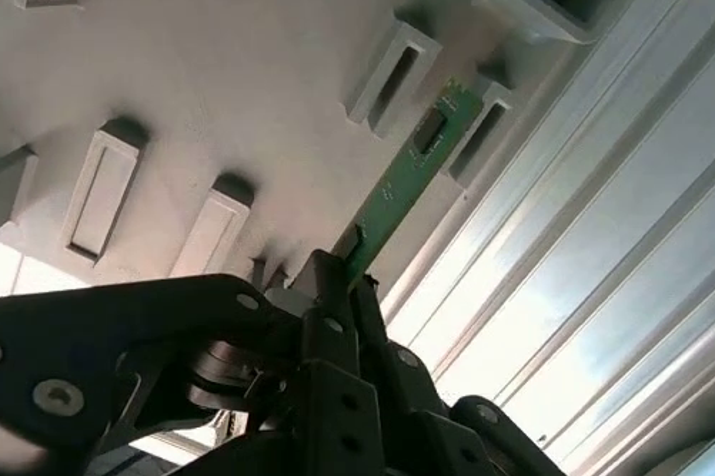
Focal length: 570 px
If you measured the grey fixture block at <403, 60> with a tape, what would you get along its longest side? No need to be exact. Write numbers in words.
Three centimetres
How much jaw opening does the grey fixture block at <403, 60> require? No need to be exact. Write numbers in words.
Two centimetres
